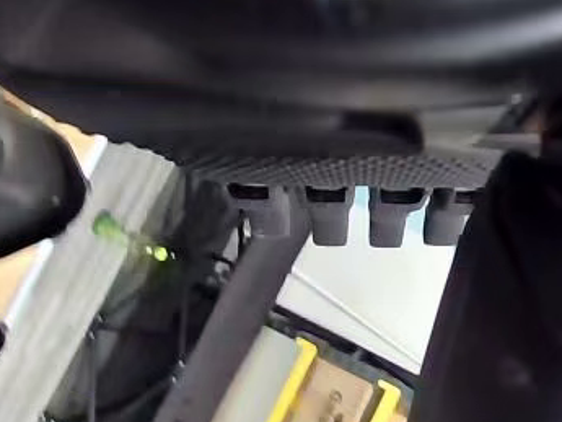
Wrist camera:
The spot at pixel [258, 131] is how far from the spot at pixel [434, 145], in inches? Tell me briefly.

Estimated: 0.8 inches.

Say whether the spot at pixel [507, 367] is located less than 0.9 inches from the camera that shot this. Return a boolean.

false

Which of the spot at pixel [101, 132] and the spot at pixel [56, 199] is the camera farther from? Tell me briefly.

The spot at pixel [56, 199] lies farther out.

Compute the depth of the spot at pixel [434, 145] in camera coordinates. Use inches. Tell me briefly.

That's 2.4 inches.

